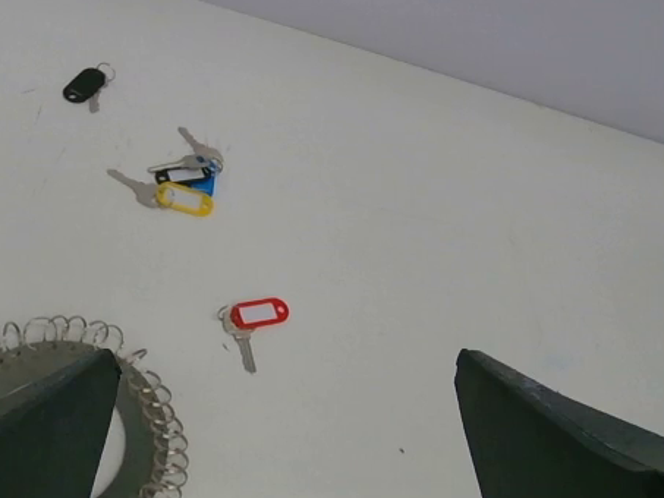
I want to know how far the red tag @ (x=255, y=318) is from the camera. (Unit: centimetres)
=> 44.1 cm.
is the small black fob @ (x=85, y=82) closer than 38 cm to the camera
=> No.
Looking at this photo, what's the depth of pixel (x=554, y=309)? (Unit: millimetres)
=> 577 mm.
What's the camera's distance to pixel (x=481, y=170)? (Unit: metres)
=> 0.664 m.
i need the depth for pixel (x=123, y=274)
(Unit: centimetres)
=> 42.1 cm.
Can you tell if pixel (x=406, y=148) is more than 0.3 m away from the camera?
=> Yes.
